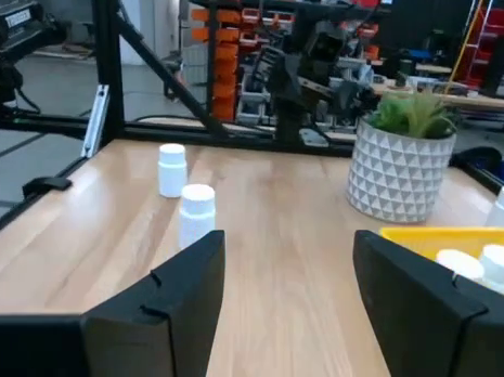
Operator: Exercise: find the lateral displacement from the fingertips to the white bottle at (x=171, y=151). Give it in millimetres.
Robot: 129mm to the left
Operator: How far forward must the end effector still travel before its fingertips come level with the plant at (x=412, y=116) (millimetres)?
Robot: Around 364mm
Operator: I'm aiming for the plant at (x=412, y=116): left or right from here?
Robot: Right
Operator: Forward gap along the gripper's axis between gripper tips and the white bottle at (x=171, y=151) (millimetres)?
Robot: Around 378mm
